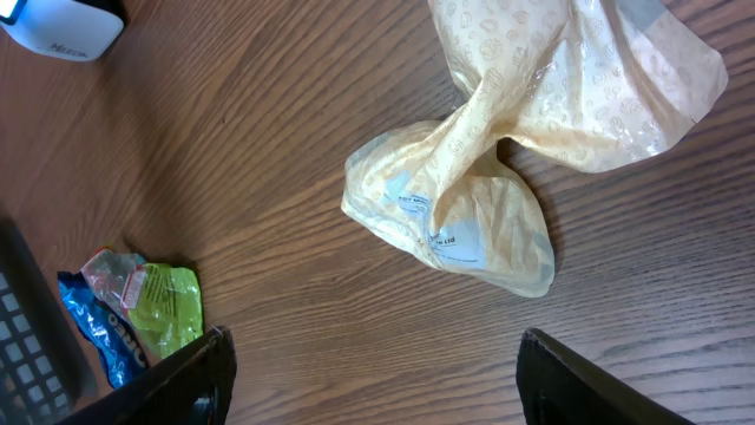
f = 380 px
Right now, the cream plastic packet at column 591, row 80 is 14.2 cm from the gripper tips.
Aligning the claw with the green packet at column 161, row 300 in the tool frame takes 23.4 cm left and 19.0 cm down.
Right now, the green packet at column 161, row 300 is 40.0 cm from the gripper tips.
